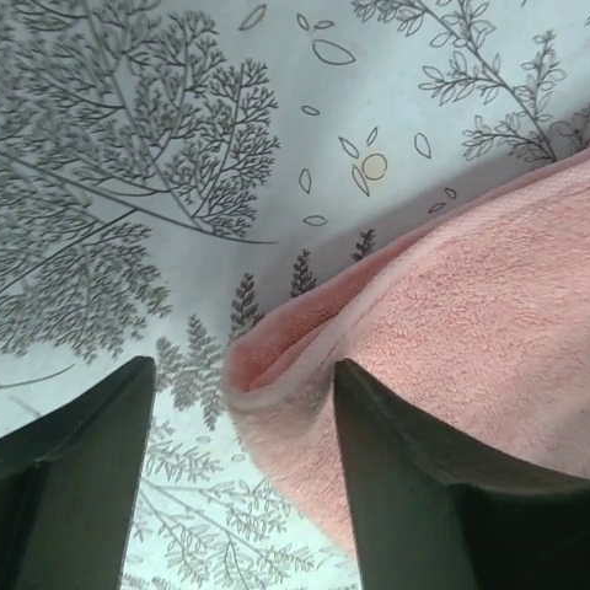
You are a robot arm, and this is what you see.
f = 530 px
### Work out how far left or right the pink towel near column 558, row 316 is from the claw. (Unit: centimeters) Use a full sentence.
The lateral offset of the pink towel from the gripper fingertips is 9.6 centimeters right.

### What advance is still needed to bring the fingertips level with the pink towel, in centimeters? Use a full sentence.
Ignoring sideways offset, the pink towel is ahead of the fingertips along the approach axis by 1.9 centimeters.

